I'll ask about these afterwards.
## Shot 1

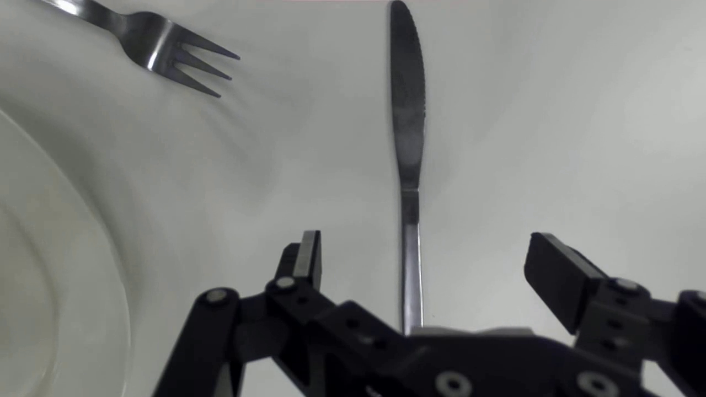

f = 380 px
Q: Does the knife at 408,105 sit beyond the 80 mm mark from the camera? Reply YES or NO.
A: YES.
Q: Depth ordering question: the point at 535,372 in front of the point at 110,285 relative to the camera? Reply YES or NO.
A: YES.
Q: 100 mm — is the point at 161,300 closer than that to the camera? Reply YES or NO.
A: NO.
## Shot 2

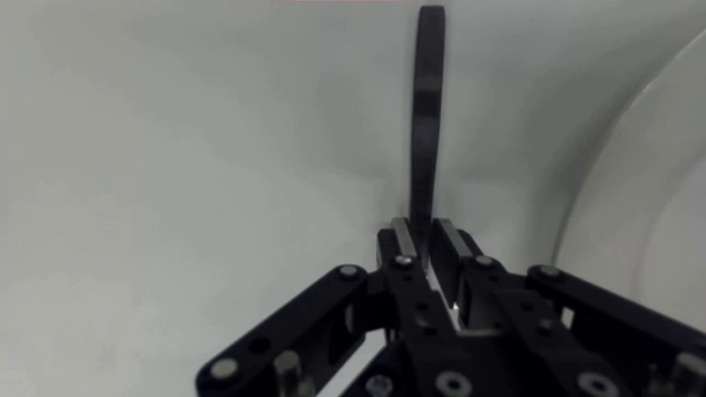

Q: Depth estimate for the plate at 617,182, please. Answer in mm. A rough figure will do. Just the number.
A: 139
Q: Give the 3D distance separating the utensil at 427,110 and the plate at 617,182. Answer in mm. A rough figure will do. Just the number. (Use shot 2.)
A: 74
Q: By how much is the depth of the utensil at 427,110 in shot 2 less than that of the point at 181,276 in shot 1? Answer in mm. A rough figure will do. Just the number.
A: 49
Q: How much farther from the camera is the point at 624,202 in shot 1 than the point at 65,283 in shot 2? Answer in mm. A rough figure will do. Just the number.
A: 32
